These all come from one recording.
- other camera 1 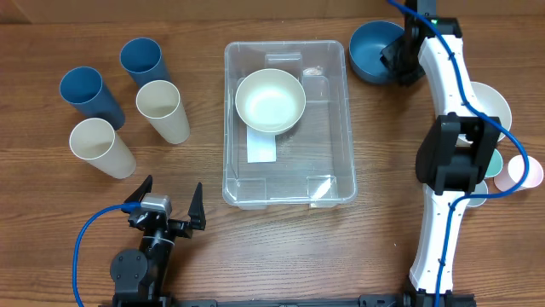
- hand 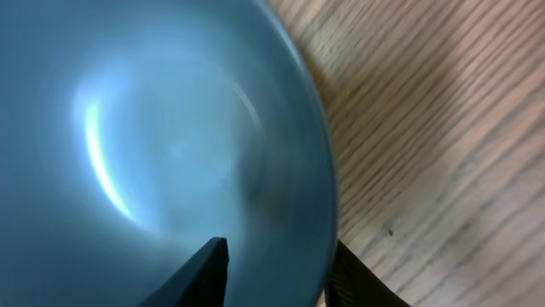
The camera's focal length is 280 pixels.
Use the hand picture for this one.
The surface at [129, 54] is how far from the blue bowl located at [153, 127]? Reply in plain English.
~38mm
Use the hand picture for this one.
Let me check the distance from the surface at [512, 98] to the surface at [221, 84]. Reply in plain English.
124mm or so.
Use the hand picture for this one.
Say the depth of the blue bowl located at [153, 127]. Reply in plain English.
145mm.
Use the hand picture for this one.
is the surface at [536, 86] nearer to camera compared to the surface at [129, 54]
yep
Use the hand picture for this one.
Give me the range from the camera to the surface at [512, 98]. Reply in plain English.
Depth: 113mm.
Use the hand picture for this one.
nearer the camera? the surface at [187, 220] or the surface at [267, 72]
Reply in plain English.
The surface at [267, 72].
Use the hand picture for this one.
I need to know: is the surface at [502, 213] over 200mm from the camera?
nope
